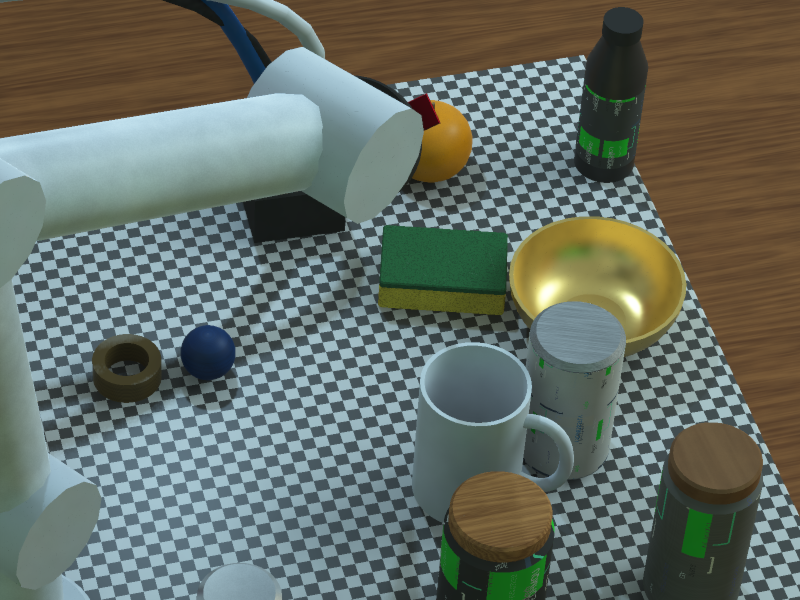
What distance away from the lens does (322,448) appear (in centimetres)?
205.0

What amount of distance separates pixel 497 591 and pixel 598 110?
1.547ft

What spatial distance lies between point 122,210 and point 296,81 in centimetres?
15.7

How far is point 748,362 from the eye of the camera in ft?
11.21

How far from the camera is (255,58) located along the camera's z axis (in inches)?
82.57

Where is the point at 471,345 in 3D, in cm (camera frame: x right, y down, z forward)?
(4.9, 3.1, 197.8)

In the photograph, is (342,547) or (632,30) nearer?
(342,547)

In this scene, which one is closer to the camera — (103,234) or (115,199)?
(115,199)

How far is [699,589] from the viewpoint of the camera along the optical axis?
1924 millimetres

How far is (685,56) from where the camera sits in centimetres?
378.3

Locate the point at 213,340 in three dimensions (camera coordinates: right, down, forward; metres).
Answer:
(-0.133, 0.029, 2.063)

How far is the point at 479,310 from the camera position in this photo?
2.14 meters

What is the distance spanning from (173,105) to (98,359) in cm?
162.7

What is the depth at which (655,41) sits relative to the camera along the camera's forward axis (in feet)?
12.47

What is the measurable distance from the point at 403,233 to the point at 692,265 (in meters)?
1.41

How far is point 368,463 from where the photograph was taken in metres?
2.04
